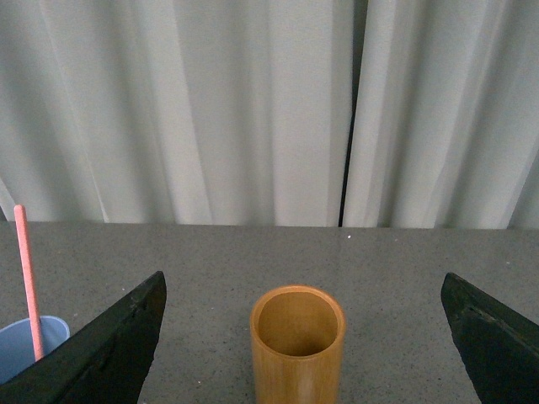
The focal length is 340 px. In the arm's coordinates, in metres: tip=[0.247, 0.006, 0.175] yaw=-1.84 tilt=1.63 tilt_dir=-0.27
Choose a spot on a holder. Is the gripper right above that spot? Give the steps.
Holder: at (297, 347)
Where the gripper would land: below the image
Gap right in the image: about 0.012 m
Gap up in the image: about 0.158 m
Image right, in the arm's axes = (cos(yaw), sin(yaw)) = (cos(-1.84), sin(-1.84)) = (-0.266, -0.964)
Image up, in the arm's axes = (-sin(yaw), cos(yaw)) = (0.964, -0.266)
Move = gap right * image right + gap up * image up = 0.012 * (-0.266, -0.964) + 0.158 * (0.964, -0.266) = (0.149, -0.054) m
Target = tip + move = (0.247, 0.006) + (0.149, -0.054) = (0.396, -0.048) m
Distance to move = sqrt(0.149^2 + (-0.054)^2) = 0.158 m
Lined up (within 0.02 m)? 0.158 >= 0.02, so no
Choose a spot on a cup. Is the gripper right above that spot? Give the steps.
Cup: at (24, 345)
Where the gripper would land: below the image
Gap right in the image: about -0.249 m
Gap up in the image: about 0.142 m
Image right, in the arm's axes = (cos(yaw), sin(yaw)) = (cos(-1.84), sin(-1.84)) = (-0.266, -0.964)
Image up, in the arm's axes = (-sin(yaw), cos(yaw)) = (0.964, -0.266)
Move = gap right * image right + gap up * image up = -0.249 * (-0.266, -0.964) + 0.142 * (0.964, -0.266) = (0.203, 0.202) m
Target = tip + move = (0.247, 0.006) + (0.203, 0.202) = (0.450, 0.208) m
Distance to move = sqrt(0.203^2 + 0.202^2) = 0.286 m
Lined up (within 0.02 m)? 0.286 >= 0.02, so no
